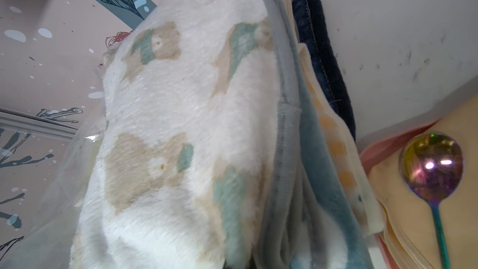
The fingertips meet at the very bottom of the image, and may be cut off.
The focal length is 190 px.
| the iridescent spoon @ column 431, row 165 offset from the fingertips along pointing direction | 0.070m |
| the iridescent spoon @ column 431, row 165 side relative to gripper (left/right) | right |
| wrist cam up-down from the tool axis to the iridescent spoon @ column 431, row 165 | up 0.011m |
